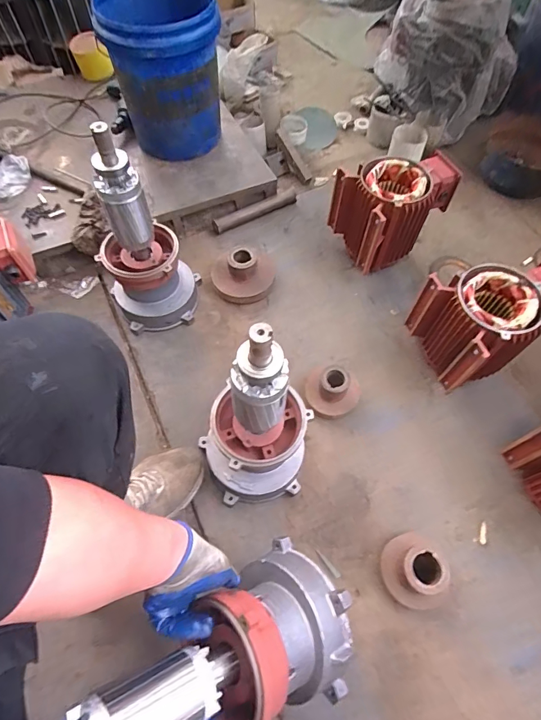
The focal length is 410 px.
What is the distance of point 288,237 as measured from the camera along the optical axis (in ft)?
3.716

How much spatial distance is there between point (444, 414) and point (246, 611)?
1.902 feet

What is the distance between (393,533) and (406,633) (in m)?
0.156

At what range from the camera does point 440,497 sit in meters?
0.792

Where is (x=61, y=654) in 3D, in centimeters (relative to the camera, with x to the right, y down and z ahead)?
(-34.4, 48.5, 66.7)

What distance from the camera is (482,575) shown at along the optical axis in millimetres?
727

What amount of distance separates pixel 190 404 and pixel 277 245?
0.512 m

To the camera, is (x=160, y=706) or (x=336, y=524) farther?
(x=336, y=524)

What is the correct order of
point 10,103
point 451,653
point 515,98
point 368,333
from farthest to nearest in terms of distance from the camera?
point 515,98 > point 10,103 > point 368,333 > point 451,653

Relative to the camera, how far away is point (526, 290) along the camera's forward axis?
0.792 meters

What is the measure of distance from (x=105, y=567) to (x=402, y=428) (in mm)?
658

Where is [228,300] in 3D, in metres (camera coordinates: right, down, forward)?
(-0.106, -0.149, 1.012)

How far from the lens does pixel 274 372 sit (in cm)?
51.1

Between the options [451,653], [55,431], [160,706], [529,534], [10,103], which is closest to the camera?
[55,431]

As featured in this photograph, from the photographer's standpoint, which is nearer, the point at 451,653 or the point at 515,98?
the point at 451,653

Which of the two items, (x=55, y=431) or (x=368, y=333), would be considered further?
(x=368, y=333)

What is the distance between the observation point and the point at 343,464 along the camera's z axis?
2.686 feet

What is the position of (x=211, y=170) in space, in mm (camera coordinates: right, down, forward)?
(-165, -528, 1127)

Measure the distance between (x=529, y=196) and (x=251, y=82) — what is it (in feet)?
3.439

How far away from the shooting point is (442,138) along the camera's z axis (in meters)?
1.303

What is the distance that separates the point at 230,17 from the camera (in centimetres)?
146.5

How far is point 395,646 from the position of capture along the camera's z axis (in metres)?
0.673

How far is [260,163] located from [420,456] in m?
0.897
